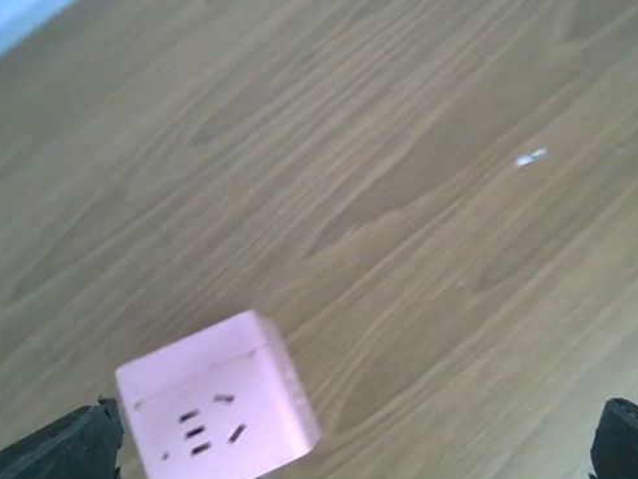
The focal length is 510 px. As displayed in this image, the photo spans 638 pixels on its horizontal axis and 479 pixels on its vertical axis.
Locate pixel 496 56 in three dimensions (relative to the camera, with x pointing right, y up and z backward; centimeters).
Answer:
(10.2, 10.5, -28.7)

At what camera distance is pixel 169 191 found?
0.28 metres

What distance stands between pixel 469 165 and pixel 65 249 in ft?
0.72

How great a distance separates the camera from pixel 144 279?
0.879ft

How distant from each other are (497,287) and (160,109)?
210 millimetres

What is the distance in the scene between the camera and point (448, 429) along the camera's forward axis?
235 mm

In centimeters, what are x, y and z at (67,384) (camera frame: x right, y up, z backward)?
(-12.5, -7.2, -25.6)

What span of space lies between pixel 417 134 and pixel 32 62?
230 millimetres

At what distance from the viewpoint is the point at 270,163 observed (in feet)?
0.92

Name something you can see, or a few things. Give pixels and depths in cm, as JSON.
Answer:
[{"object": "pink cube plug", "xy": [215, 411], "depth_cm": 18.9}]

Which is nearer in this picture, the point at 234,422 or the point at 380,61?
the point at 234,422

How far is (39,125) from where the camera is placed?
0.30m

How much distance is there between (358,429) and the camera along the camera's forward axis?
0.24m

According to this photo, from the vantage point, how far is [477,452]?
231mm

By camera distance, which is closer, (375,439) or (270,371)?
(270,371)

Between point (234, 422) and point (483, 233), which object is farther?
point (483, 233)

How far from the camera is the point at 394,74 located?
289 mm

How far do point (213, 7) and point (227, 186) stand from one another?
0.12 m
